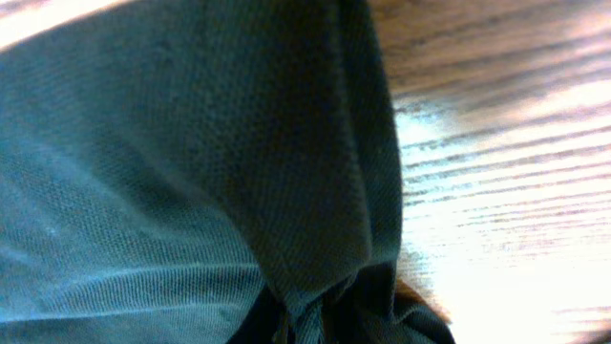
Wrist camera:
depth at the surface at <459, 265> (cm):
9.1
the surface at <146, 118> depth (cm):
6.1
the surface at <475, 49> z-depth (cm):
4.9
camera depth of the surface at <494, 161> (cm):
6.4
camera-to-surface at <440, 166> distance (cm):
6.6
